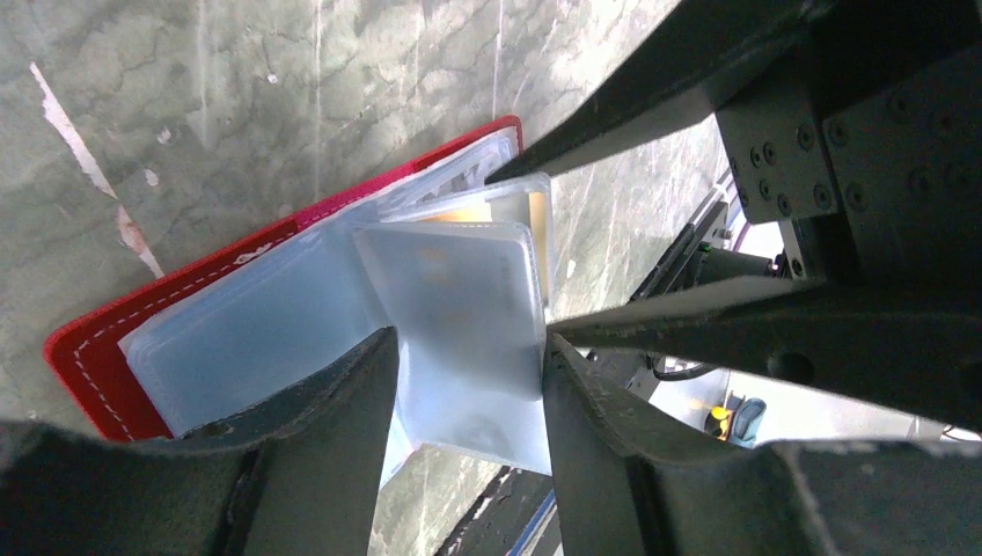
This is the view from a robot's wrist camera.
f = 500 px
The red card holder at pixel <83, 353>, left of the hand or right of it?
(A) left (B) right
A

